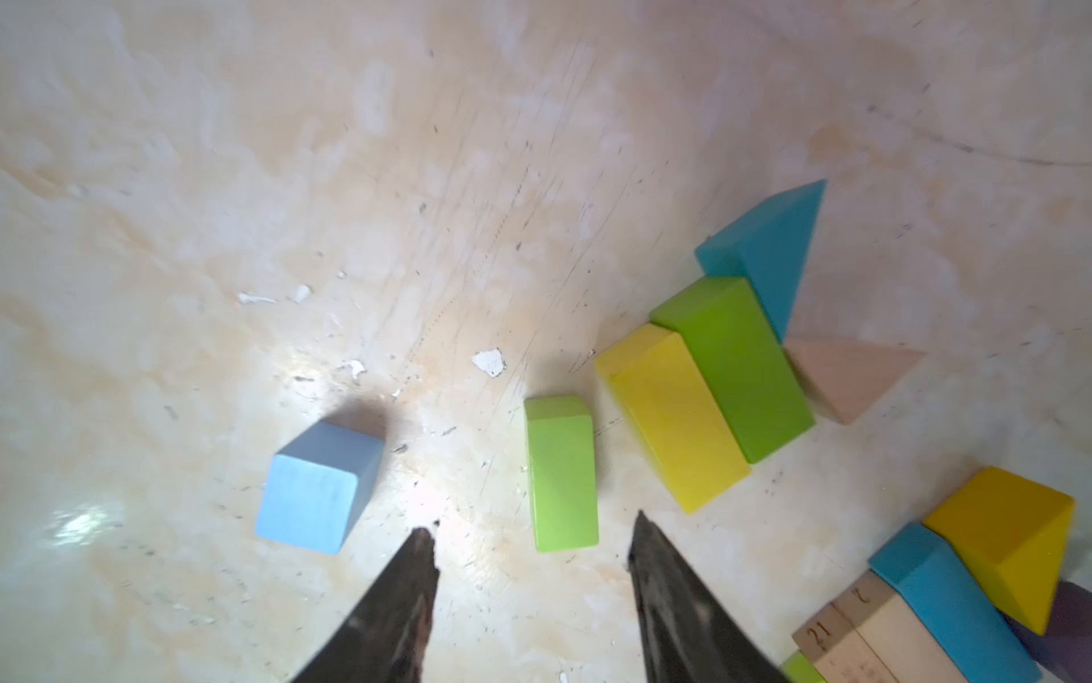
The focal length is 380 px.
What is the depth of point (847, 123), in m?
0.163
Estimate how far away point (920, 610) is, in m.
0.174
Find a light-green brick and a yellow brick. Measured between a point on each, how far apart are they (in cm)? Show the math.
Light-green brick: at (561, 472), depth ≈ 14.6 cm
Yellow brick: at (669, 412), depth ≈ 14.1 cm
Offset across the image ≈ 4.5 cm
Depth offset = 14.6 − 14.1 = 0.5 cm
Total distance = √(offset across the image² + depth offset²) = √(4.5² + 0.5²) = 4.5 cm
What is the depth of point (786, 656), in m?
0.189
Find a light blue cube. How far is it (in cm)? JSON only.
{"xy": [319, 484], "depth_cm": 13.4}
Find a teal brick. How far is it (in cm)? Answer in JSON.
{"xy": [945, 603], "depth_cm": 17.4}
